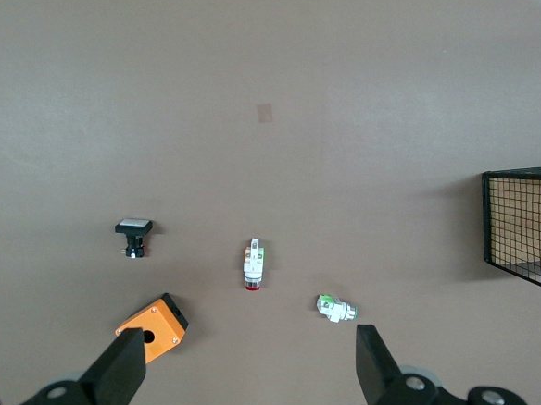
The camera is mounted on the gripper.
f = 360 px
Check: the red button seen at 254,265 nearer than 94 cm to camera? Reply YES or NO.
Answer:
YES.
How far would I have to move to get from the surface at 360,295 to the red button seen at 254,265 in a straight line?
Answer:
19.7 cm.
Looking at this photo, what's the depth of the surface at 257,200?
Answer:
60.1 cm.
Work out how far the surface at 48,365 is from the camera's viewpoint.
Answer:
62.9 cm.
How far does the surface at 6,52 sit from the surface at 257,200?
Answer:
46.4 cm.
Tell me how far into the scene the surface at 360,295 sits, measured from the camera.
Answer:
62.0 cm.
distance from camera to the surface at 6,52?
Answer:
57.2 cm.
